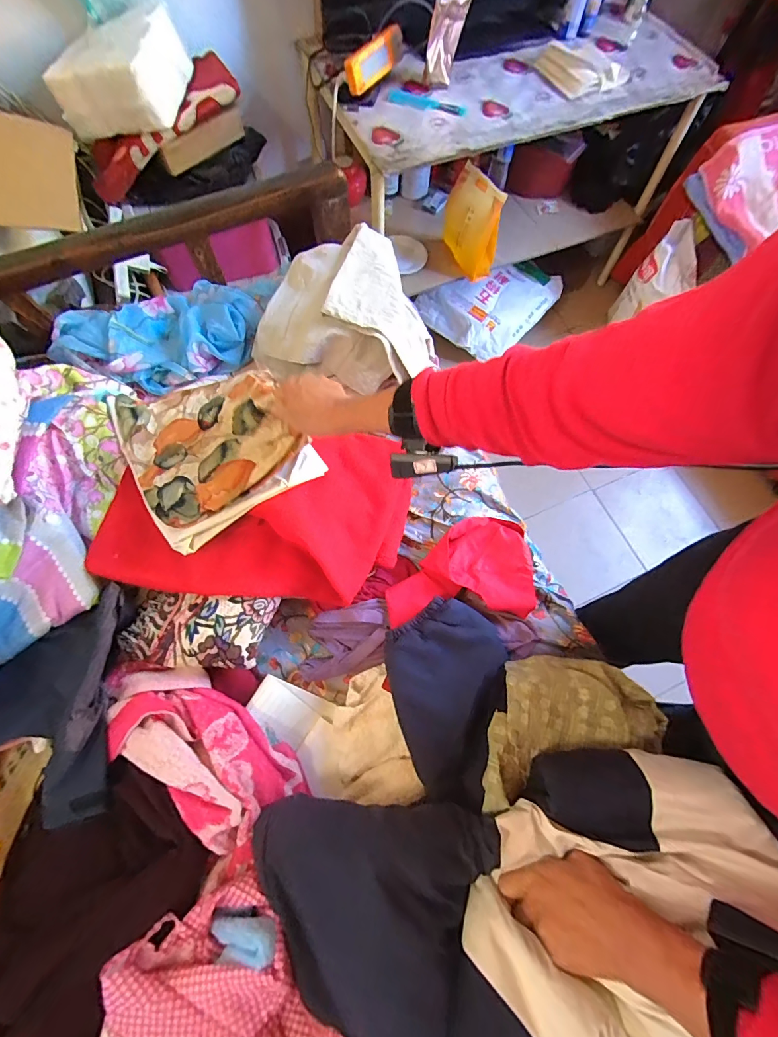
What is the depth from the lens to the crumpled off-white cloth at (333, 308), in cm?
69.0
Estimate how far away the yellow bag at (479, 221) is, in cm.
119.0
